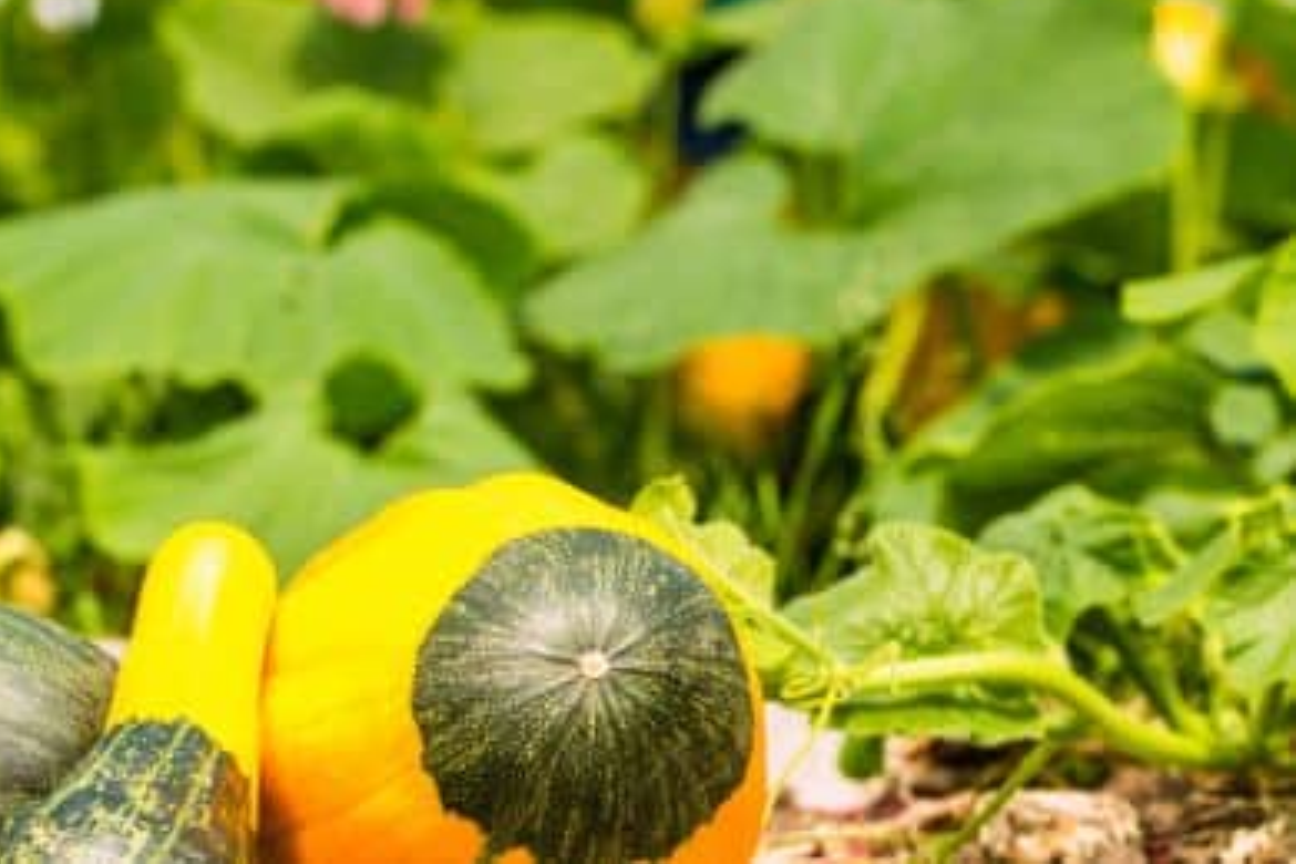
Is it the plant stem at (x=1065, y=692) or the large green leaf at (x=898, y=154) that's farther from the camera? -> The large green leaf
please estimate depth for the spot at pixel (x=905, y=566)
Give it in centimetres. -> About 128.0cm
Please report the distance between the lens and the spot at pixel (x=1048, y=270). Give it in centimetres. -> About 183.9cm
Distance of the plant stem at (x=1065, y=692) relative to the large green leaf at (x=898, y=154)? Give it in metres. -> About 0.516m
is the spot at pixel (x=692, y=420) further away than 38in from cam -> Yes
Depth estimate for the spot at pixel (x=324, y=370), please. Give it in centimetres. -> About 160.2cm
